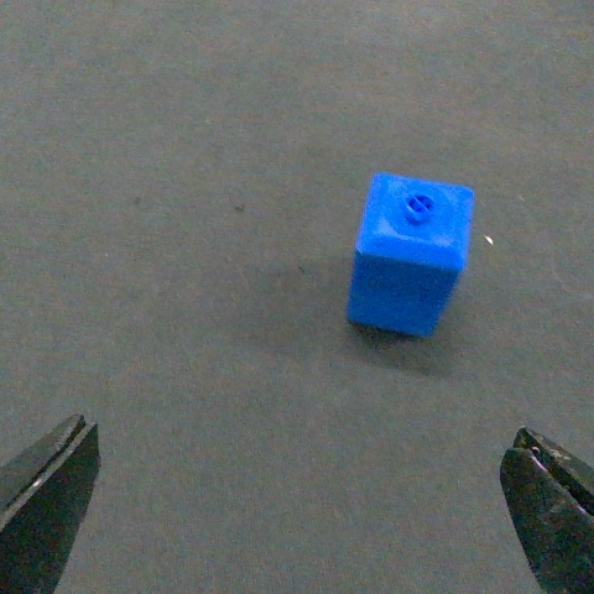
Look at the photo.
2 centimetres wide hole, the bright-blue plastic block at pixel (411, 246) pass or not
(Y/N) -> N
